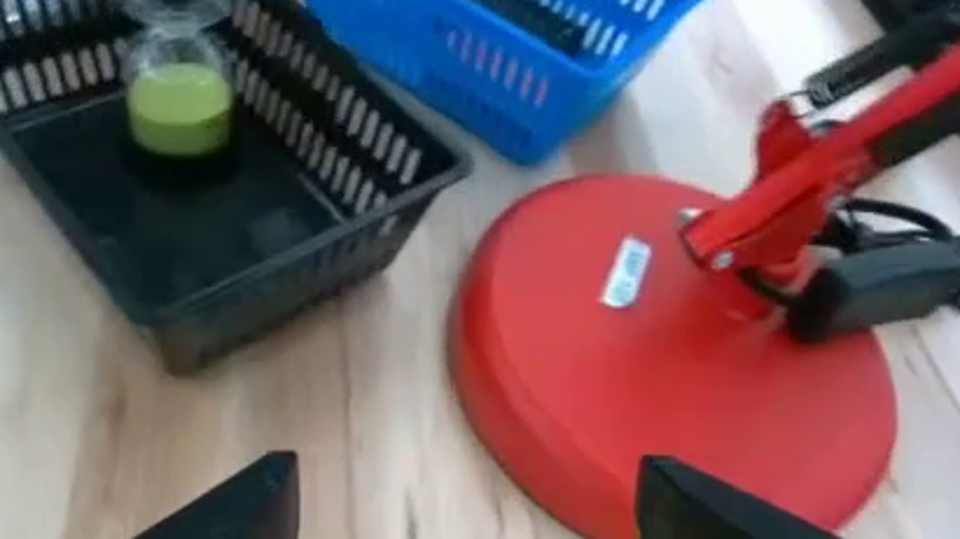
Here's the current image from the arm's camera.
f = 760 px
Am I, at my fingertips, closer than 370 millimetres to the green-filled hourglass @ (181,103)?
Yep.
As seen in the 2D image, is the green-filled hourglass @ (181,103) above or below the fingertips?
Above.
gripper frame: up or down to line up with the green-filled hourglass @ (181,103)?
Up.
